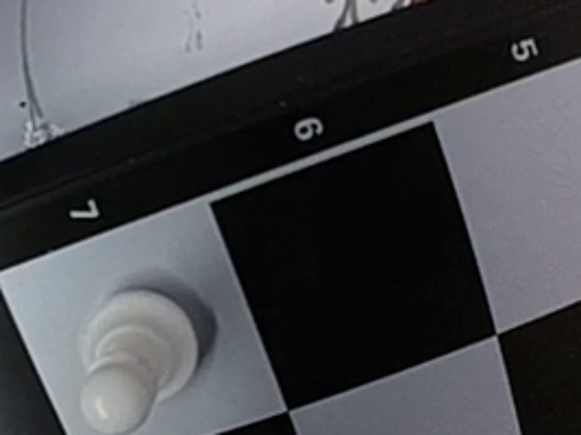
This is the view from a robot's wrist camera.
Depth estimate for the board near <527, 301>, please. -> 10.2 cm
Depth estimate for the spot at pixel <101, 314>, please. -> 9.5 cm
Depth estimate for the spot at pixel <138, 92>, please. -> 11.0 cm
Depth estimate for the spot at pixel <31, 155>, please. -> 9.6 cm
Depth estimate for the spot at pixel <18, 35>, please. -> 10.7 cm
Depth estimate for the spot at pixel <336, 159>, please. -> 9.7 cm
